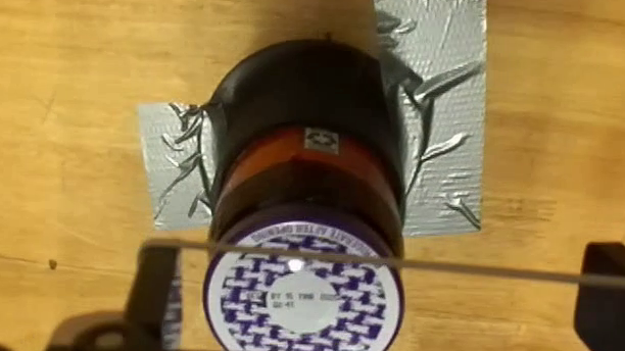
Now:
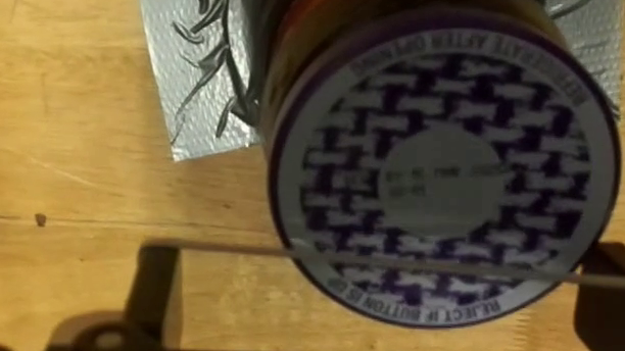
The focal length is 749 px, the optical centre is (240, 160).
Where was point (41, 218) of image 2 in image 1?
[53, 263]
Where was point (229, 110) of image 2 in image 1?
[198, 199]
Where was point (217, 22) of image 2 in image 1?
[193, 138]
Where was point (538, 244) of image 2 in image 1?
[358, 341]
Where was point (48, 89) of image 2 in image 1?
[66, 172]
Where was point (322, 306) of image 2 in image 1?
hidden
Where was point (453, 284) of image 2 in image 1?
out of view
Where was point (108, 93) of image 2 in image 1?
[110, 179]
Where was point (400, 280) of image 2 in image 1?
out of view
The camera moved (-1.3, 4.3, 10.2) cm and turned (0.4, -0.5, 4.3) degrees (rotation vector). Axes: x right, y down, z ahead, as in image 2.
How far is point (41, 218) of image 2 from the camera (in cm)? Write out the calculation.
Match in image 1: (53, 263)
Lens distortion: small
With the camera's turn undone = (53, 263) rotated by (-0.4, 0.5, -4.3) degrees = (68, 282)
Shift in y = 282 - 218 = 64 px
Pixels from centre = 282 - 160 = 122 px
Depth = (focal length · move down - pixels from centre · move ahead) / shift = (749 · 4.3 - 122 · 10.2) / 64 = (3220.7 - 1244.4) / 64 = 1976.3 / 64 = 30.9 cm
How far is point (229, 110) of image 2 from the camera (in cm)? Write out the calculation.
Match in image 1: (198, 199)
Lens distortion: small
With the camera's turn undone = (198, 199) rotated by (-0.4, 0.5, -4.3) degrees = (208, 207)
Shift in y = 207 - 110 = 97 px
Pixels from centre = 207 - 160 = 47 px
Depth = (focal length · move down - pixels from centre · move ahead) / shift = (749 · 4.3 - 47 · 10.2) / 97 = (3220.7 - 479.4) / 97 = 2741.3 / 97 = 28.3 cm
